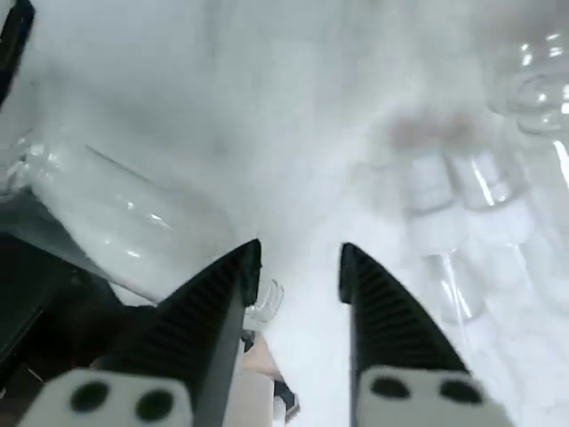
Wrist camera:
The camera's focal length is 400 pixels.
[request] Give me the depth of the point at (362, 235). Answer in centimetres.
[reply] roughly 17.8 cm
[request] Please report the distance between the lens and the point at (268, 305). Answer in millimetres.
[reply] roughly 201 mm
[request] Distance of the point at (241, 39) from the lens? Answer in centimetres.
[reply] roughly 14.2 cm
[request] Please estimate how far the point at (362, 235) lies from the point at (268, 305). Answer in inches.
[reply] roughly 2.4 in
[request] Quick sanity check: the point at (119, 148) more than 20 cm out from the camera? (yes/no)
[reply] no
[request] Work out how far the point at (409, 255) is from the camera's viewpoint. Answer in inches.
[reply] roughly 7.2 in
